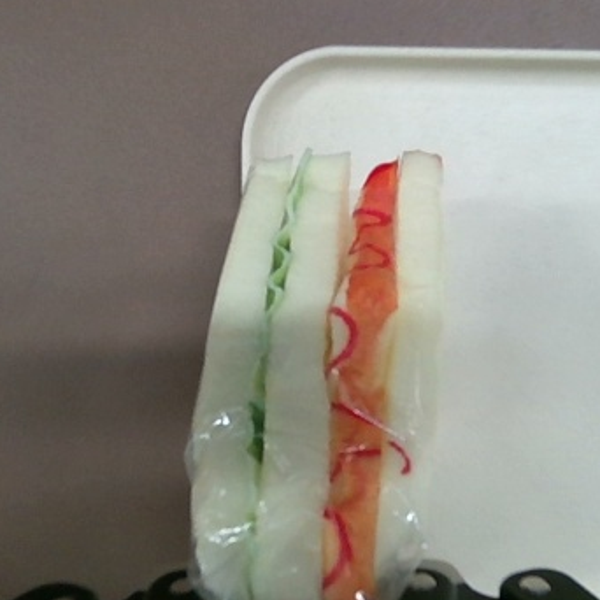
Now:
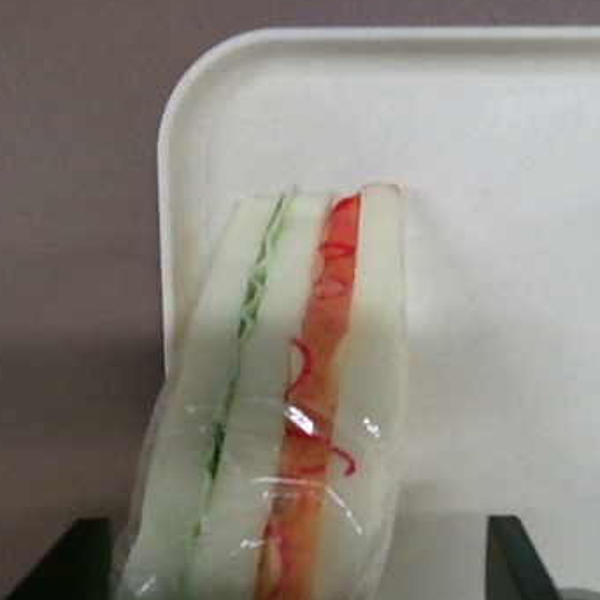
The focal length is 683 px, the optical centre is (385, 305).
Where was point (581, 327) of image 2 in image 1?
[573, 289]
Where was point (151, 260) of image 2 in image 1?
[229, 229]
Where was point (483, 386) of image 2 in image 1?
[494, 335]
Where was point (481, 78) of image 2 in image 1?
[498, 88]
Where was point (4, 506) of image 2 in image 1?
[103, 426]
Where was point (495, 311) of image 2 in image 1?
[505, 275]
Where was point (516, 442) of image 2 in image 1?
[519, 381]
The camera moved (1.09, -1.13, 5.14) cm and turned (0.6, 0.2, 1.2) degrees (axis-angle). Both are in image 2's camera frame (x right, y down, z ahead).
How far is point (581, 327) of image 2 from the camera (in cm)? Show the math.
In image 1: (573, 289)
Lens distortion: small
With the camera's turn undone = (573, 289) rotated by (-0.6, -0.2, -1.2) degrees = (570, 292)
Disparity in y = 292 − 327 = -35 px
Pixels from centre = 292 − 305 = -13 px
Depth = (focal length × move down − pixels from centre × move ahead) ÷ disparity = (683 × (-1.13) − (-13) × 5.14) ÷ (-35) = (-771.79 − (-66.82)) ÷ (-35) = -704.97 ÷ (-35) = 20.1 cm
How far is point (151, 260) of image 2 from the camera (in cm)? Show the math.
In image 1: (229, 229)
Lens distortion: small
With the camera's turn undone = (229, 229) rotated by (-0.6, -0.2, -1.2) degrees = (225, 239)
Disparity in x = 225 − 151 = 74 px
Pixels from centre = 225 − 385 = -160 px
Depth = (focal length × move right − pixels from centre × move ahead) ÷ disparity = (683 × 1.09 − (-160) × 5.14) ÷ 74 = (744.47 − (-822.4)) ÷ 74 = 1566.87 ÷ 74 = 21.2 cm
